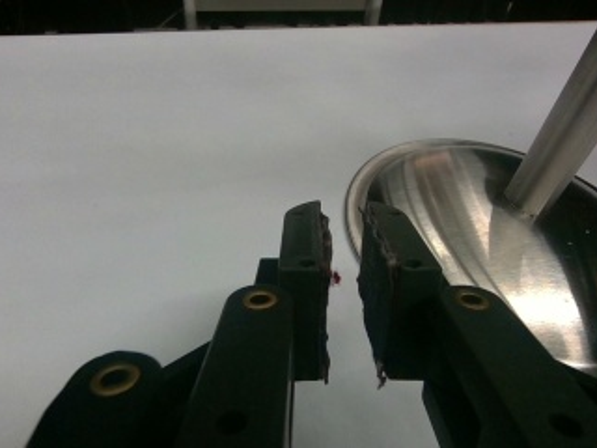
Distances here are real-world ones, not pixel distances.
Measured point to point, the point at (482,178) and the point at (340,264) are 9 cm apart.
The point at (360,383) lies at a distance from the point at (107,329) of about 8 cm.
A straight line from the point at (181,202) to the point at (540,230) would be 16 cm long.
